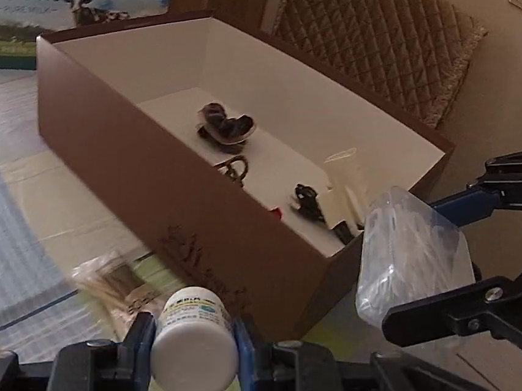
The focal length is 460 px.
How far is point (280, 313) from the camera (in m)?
0.294
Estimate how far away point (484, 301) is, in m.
0.142
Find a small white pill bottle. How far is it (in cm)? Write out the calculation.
Pixel: (193, 354)
Edge pixels: (154, 343), (234, 343)
Size in pixels = 234 - 154 = 80 px
Actual size: about 2.3 cm
Distance from the camera = focal length * actual size / size in pixels = 460 * 2.3 / 80 = 13.2 cm
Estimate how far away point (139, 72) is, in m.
0.527
